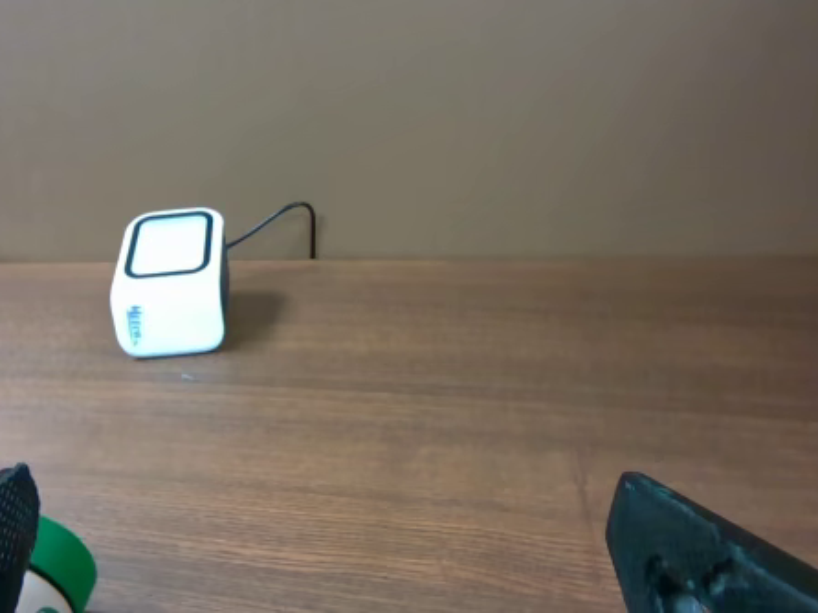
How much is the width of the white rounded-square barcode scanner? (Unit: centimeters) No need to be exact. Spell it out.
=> Nine centimetres
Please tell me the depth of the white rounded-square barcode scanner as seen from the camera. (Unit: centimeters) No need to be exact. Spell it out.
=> Forty-eight centimetres
